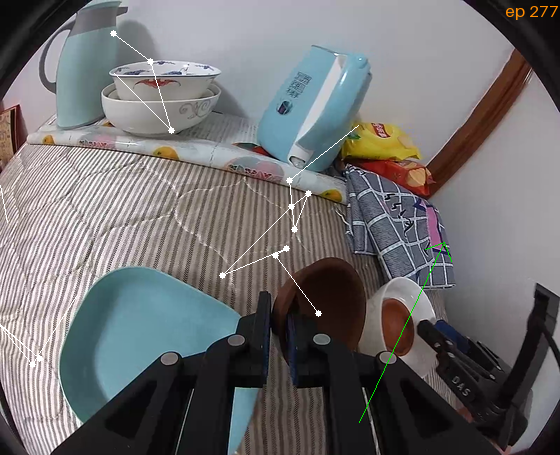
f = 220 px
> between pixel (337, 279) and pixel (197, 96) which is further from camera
Pixel (197, 96)
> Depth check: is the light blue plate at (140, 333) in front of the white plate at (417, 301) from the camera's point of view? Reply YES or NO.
YES
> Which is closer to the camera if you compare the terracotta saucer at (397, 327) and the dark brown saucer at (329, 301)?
The dark brown saucer
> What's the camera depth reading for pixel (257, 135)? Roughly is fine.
33 cm
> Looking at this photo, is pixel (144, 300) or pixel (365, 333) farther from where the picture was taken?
Pixel (365, 333)
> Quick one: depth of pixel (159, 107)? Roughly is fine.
19 cm
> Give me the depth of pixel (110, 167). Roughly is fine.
21 cm
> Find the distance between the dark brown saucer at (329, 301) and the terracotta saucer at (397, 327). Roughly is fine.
15 cm
